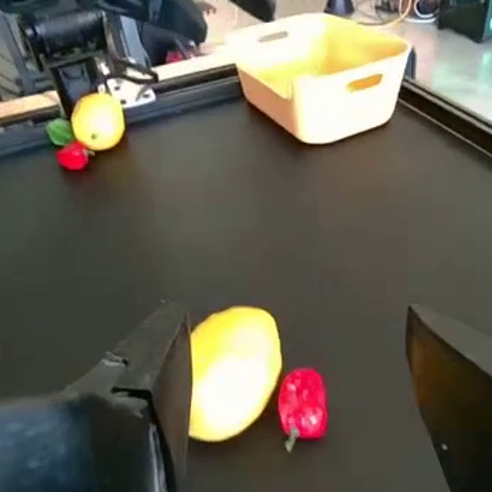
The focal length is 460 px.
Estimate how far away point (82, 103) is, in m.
0.51
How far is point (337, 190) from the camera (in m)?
0.43
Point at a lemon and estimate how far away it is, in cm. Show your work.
Position in the image: (98, 118)
Edges: (98, 94), (98, 150)
Apparent size = 150 − 94 = 56 px
True size ≈ 6.3 cm
Depth = focal length × true size / apparent size = 460 × 6.3 / 56 = 51.8 cm
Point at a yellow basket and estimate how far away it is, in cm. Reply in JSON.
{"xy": [318, 62], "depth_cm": 62.8}
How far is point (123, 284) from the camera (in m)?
0.35
